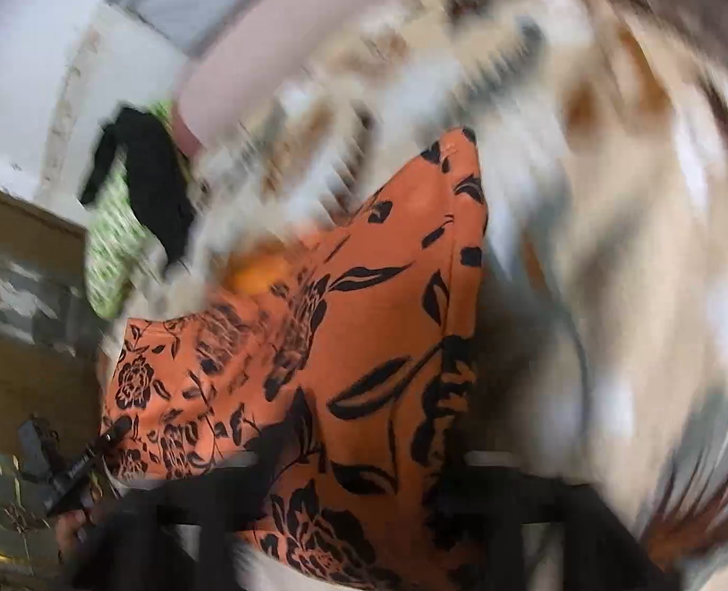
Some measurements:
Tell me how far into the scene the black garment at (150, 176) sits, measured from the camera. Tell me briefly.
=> Roughly 55.1 centimeters from the viewpoint.
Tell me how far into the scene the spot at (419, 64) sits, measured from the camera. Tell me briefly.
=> Roughly 32.0 centimeters from the viewpoint.
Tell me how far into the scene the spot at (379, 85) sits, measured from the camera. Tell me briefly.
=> Roughly 35.3 centimeters from the viewpoint.
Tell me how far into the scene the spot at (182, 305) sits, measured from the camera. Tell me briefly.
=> Roughly 49.7 centimeters from the viewpoint.
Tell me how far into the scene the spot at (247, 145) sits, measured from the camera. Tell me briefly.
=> Roughly 49.0 centimeters from the viewpoint.
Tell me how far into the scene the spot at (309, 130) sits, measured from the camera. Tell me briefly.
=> Roughly 40.7 centimeters from the viewpoint.
